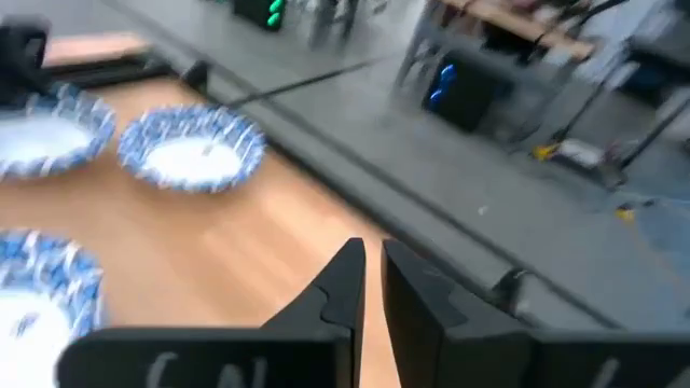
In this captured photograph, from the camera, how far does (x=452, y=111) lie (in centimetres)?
267.6

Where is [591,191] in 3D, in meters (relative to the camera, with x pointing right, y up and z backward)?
(1.754, 0.024, -2.467)

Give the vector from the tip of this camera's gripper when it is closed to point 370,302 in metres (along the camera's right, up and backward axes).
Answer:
(0.019, -0.111, -0.310)

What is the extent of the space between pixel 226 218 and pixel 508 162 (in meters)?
2.442

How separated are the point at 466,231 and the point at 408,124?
3.356 feet

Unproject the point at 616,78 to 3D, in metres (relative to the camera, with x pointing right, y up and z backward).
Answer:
(2.054, 0.885, -2.618)

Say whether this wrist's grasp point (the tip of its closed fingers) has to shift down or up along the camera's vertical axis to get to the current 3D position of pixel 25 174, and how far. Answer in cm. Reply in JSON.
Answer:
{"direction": "up", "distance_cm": 4.4}

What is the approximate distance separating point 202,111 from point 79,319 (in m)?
0.362

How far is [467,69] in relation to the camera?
2503 millimetres

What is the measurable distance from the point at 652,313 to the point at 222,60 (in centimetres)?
295.7

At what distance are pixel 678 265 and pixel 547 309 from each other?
3.880 ft

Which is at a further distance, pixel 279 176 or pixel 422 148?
pixel 422 148

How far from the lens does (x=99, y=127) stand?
1.574ft

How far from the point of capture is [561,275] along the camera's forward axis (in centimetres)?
173.5

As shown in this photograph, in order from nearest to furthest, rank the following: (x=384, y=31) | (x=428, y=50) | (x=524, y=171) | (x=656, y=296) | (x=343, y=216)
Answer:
(x=343, y=216) → (x=656, y=296) → (x=524, y=171) → (x=428, y=50) → (x=384, y=31)

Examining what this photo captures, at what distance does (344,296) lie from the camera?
6.5cm

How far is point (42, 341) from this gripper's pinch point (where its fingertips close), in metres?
0.319

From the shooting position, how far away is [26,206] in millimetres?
394

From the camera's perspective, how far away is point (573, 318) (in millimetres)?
1550

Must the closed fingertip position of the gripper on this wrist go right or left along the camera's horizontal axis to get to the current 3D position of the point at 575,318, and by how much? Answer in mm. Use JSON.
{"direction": "right", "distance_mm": 1021}

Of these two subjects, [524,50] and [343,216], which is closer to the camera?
[343,216]

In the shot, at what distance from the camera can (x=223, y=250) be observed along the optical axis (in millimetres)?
420

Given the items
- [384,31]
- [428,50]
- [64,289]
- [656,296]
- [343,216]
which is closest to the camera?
[64,289]

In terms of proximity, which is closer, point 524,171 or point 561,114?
point 524,171

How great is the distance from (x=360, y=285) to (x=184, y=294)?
353 mm

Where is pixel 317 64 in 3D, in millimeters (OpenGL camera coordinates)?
(-234, 1085, -2894)

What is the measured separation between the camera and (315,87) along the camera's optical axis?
257.2 centimetres
